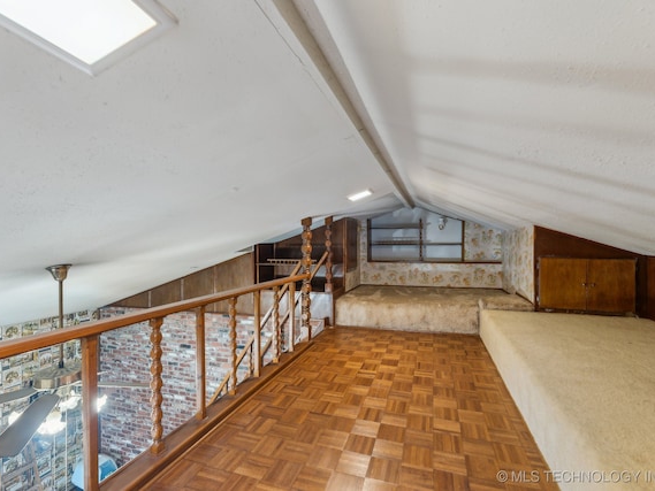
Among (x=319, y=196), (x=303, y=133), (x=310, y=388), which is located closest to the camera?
(x=303, y=133)

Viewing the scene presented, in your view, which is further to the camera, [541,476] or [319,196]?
[319,196]

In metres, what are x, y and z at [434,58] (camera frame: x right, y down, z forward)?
(0.32, -0.56, 0.95)

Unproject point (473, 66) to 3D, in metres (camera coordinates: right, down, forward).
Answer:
(0.43, -0.53, 0.92)

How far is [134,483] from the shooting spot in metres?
1.45

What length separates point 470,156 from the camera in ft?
5.84

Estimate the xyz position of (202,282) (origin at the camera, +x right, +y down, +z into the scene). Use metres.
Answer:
(-2.17, 0.64, 5.60)

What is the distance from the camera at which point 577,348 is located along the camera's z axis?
224 cm

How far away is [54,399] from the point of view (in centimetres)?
236

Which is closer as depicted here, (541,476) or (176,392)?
(541,476)

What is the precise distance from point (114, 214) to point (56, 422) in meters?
2.83

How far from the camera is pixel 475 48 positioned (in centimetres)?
84

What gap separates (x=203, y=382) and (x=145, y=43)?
1.78 metres

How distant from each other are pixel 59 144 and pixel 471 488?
220 cm

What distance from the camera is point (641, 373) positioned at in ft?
5.90

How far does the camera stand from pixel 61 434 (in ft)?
15.8

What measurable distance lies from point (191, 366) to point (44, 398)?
3.05 metres

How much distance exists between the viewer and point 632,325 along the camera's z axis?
2.76 metres

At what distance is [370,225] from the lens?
6.22 meters

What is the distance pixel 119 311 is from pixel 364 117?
19.1 feet

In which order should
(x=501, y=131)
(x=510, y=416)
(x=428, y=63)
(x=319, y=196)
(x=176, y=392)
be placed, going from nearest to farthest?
(x=428, y=63), (x=501, y=131), (x=510, y=416), (x=319, y=196), (x=176, y=392)

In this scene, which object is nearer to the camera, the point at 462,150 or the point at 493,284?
the point at 462,150

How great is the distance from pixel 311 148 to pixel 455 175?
1.13m
